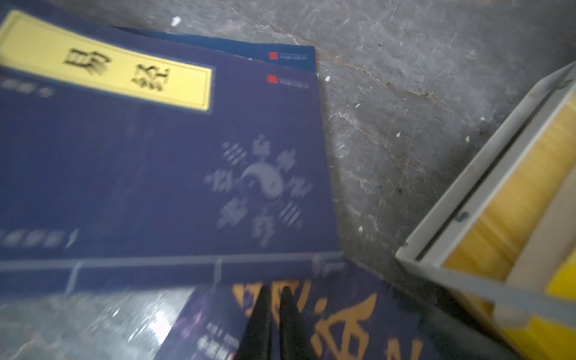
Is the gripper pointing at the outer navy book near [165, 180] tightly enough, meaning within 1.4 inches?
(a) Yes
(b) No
b
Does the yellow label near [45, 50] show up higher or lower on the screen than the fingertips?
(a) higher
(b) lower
a
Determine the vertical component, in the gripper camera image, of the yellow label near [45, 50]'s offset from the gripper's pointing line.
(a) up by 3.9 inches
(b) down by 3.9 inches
a
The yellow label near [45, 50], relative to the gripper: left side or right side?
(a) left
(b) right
a
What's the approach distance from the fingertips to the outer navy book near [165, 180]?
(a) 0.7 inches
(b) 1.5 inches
b
